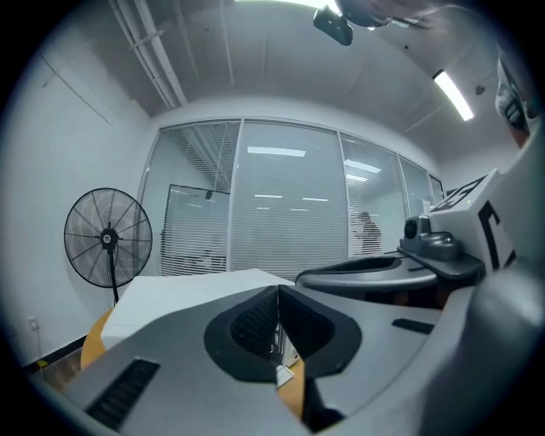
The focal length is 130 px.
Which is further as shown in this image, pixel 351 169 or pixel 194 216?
pixel 351 169

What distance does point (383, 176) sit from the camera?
1.261m

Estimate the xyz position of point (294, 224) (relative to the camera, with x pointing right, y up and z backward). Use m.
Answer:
(0.168, -0.050, -1.077)

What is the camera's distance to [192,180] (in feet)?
3.488

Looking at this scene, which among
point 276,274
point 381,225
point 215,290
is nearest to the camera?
point 215,290

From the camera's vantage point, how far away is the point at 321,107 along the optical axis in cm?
128.9

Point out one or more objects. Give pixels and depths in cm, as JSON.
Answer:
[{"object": "microwave", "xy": [183, 295], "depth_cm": 21.9}]

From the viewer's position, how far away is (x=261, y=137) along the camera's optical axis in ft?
3.767

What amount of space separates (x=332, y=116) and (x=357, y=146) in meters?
0.497

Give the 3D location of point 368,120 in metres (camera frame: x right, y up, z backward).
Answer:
(1.392, 1.458, -1.373)

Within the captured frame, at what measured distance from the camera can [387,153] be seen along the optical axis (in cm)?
133.1

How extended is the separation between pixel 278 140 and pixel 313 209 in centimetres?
76.6

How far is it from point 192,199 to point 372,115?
275.7 centimetres

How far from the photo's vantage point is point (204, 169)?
1084 millimetres

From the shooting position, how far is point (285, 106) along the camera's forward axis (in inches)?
48.45

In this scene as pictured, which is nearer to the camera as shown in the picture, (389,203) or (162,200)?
(162,200)

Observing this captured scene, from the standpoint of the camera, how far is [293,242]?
1.059m

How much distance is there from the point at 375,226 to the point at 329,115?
1.443 m
